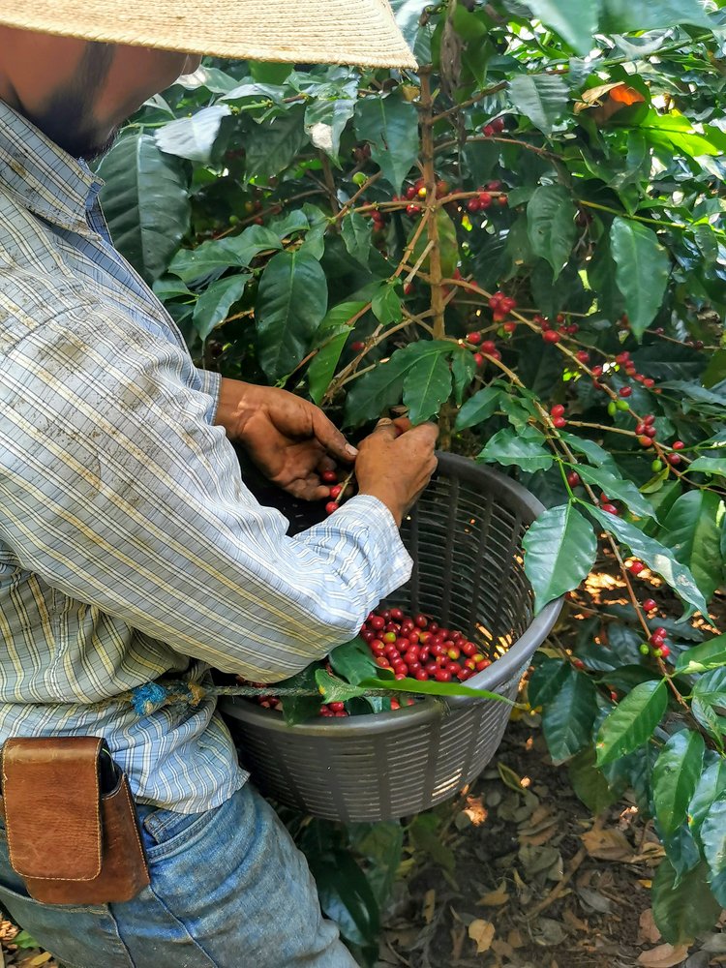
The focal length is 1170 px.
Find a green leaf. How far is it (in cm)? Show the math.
Pixel: (145, 203)
Opposite edges: (134, 136), (155, 279)
Apparent size = sqrt((155 - 134)^2 + (279 - 136)^2) = 145 px
Actual size ≈ 16.1 cm
Distance = focal length * actual size / apparent size = 1170 * 16.1 / 145 = 129.9 cm
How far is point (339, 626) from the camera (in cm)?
104.9
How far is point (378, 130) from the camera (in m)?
1.159
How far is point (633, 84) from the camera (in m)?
1.124
